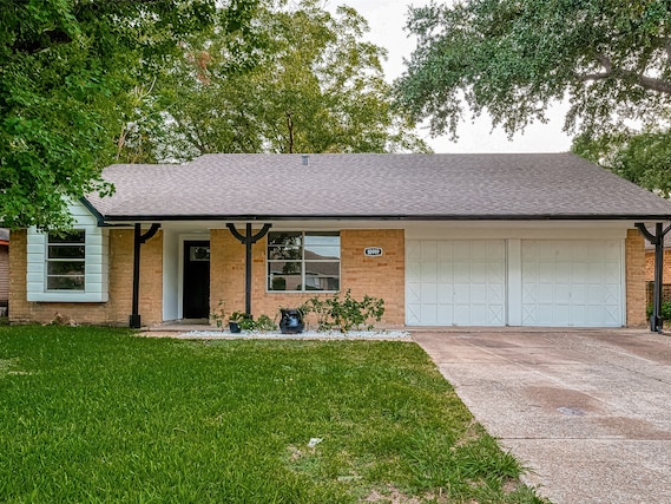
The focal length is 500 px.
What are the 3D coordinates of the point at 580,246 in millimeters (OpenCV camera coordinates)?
(5823, -139, 11760)

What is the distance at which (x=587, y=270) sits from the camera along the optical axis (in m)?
11.7

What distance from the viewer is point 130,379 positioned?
5.60 meters

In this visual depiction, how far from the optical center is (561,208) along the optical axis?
10927 millimetres

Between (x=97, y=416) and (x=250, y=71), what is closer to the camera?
(x=97, y=416)

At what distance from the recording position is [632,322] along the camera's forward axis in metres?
11.6

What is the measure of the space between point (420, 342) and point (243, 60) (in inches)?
266

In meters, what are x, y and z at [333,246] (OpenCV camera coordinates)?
(-0.05, -0.14, 11.85)

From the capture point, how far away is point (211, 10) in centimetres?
963

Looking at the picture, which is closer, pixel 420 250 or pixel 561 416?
pixel 561 416

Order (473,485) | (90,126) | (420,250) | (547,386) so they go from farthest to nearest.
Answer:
(420,250), (90,126), (547,386), (473,485)

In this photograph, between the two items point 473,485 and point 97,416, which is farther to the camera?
point 97,416

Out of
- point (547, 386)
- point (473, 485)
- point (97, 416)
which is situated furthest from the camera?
point (547, 386)

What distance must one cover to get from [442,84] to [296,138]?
44.6 feet

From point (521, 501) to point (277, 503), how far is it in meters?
1.33

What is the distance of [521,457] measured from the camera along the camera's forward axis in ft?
11.1

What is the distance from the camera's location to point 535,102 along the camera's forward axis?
41.1 ft

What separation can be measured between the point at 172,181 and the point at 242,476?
11.8 m

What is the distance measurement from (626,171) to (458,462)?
97.6 ft

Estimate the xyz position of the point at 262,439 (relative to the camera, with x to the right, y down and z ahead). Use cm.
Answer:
(-53, 135, 361)

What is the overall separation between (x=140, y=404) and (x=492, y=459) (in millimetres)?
3049

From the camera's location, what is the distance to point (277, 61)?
2564cm

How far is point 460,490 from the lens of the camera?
284 centimetres
